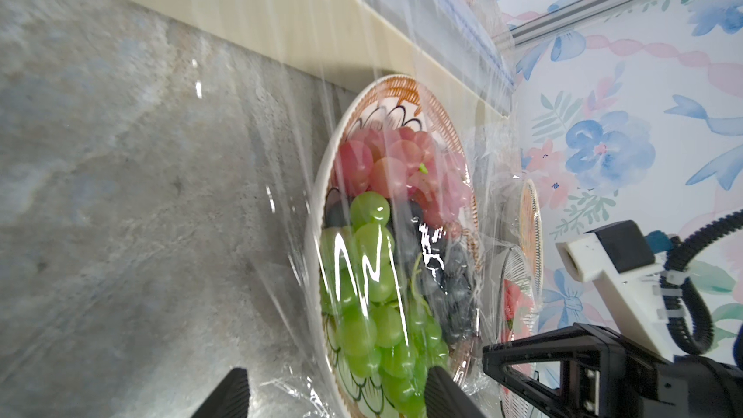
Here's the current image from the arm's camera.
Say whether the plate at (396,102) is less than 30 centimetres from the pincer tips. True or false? True
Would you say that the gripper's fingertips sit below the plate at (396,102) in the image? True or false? True
